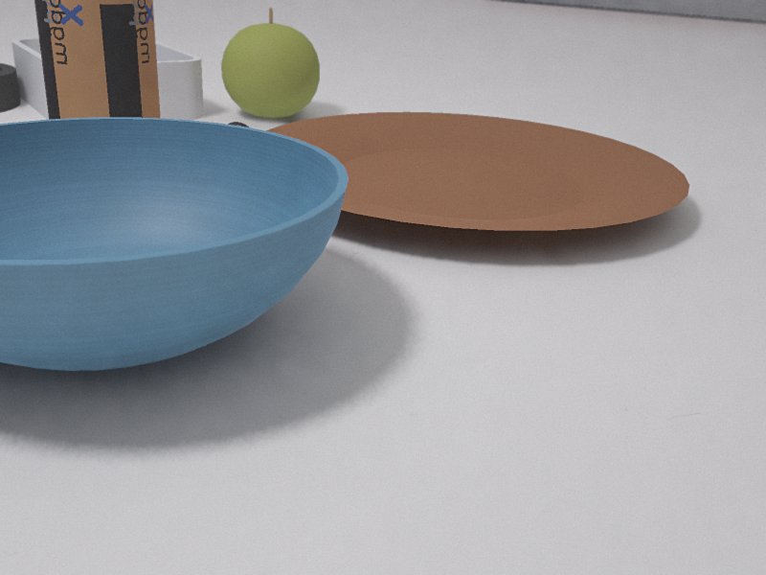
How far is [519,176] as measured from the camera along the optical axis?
437 millimetres

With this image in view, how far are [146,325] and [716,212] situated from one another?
31.9 centimetres

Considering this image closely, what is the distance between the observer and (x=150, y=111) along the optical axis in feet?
1.267

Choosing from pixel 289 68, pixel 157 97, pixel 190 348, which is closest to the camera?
pixel 190 348

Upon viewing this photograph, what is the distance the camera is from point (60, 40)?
357mm

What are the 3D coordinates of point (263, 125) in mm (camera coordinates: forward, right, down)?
(542, -82, -112)

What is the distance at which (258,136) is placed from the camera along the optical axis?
0.303 m

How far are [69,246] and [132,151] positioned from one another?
0.046 meters

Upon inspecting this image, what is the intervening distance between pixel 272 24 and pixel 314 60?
0.037 metres

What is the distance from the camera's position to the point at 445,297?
293mm

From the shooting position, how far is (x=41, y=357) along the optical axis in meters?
0.200

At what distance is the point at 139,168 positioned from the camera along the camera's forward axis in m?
0.314

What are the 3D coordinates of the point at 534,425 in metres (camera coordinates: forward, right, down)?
(0.218, 0.042, 0.038)

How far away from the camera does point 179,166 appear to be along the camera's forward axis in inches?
12.39

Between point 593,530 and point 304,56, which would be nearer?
point 593,530

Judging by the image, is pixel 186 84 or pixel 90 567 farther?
pixel 186 84

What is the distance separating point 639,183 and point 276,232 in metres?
0.263
